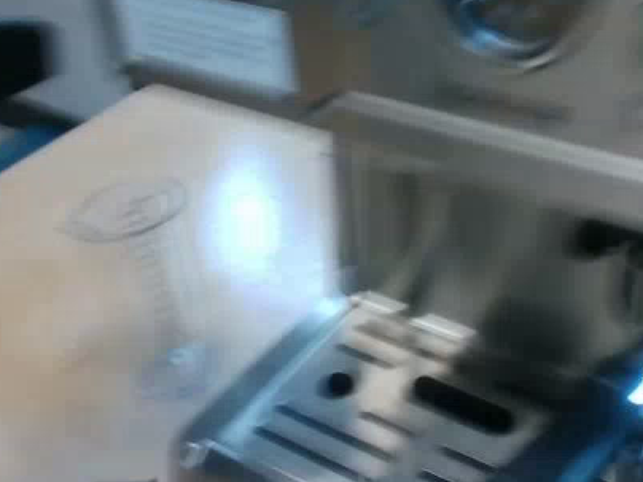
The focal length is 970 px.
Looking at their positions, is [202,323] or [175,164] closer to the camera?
[202,323]

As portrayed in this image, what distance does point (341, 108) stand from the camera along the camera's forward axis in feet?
0.915

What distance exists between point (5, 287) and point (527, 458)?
457 millimetres

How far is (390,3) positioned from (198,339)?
0.357 m

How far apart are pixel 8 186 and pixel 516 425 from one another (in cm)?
47.0

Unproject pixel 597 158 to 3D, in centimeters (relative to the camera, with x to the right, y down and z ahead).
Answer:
(6.6, -2.0, 23.2)

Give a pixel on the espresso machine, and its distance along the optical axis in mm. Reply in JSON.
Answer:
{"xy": [548, 139], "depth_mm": 239}

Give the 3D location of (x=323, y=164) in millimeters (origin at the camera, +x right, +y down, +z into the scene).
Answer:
(2, -55, 714)

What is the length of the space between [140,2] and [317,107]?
68 millimetres

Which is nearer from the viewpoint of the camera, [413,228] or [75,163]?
[413,228]

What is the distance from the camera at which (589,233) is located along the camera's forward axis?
0.303m

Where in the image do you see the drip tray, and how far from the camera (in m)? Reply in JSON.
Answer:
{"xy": [327, 393], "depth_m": 0.443}

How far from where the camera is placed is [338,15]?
262mm

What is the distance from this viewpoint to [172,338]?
0.577 meters

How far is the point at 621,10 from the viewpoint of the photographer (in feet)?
0.690

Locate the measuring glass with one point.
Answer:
[148, 299]

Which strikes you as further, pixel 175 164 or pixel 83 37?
pixel 83 37

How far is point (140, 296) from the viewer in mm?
614

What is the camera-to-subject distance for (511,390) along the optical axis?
0.431 m

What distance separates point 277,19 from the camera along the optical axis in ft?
0.908
